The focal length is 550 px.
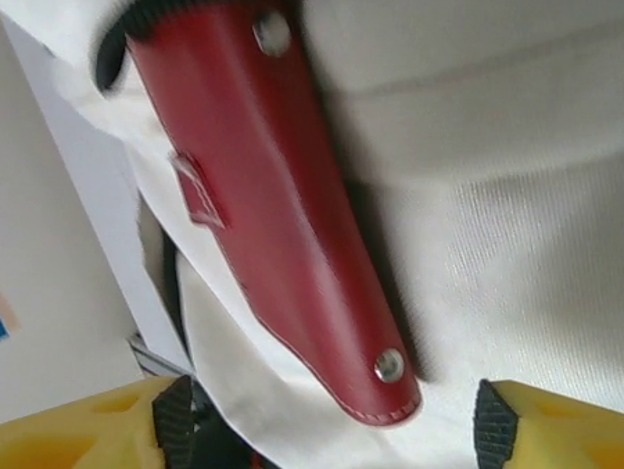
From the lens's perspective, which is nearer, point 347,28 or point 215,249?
point 347,28

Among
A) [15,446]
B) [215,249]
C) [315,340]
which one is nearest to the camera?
[15,446]

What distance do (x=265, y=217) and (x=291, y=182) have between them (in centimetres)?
1.7

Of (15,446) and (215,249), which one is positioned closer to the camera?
(15,446)

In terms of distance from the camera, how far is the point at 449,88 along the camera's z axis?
8.5 centimetres

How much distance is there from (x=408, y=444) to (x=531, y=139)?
135 mm

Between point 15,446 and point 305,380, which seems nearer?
point 15,446

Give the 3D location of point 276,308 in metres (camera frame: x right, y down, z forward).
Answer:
(-0.009, 0.019, 0.143)

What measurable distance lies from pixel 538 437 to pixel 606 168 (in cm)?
4.3

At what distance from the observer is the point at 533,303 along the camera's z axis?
0.099 meters

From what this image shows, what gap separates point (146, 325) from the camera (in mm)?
648

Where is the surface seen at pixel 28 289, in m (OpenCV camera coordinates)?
(-0.353, 0.068, 0.689)

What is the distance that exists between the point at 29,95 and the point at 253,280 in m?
0.659

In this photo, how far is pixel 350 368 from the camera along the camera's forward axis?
0.403ft

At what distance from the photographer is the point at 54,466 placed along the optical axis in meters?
0.076

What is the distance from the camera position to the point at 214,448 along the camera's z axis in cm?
47.4

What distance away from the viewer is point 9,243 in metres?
0.676

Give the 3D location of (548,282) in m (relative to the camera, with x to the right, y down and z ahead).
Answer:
(0.042, 0.008, 0.095)

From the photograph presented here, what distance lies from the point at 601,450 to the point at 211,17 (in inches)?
3.40

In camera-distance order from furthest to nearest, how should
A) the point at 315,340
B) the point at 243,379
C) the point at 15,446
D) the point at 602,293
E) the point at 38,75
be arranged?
1. the point at 38,75
2. the point at 243,379
3. the point at 315,340
4. the point at 602,293
5. the point at 15,446

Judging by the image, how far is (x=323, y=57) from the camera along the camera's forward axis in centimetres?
9.2

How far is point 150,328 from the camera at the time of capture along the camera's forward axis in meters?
0.640

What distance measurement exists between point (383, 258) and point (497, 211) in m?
0.031
